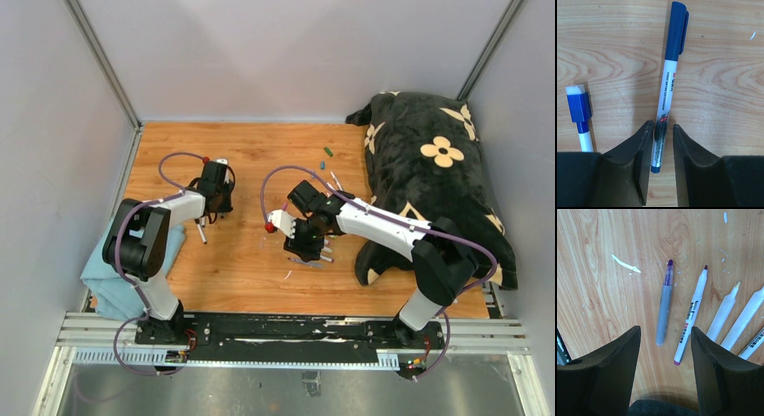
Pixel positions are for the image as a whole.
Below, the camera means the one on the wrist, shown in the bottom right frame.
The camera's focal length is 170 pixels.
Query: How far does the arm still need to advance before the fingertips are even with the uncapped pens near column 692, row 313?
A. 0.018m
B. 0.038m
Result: B.
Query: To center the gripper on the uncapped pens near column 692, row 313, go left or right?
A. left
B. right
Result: B.
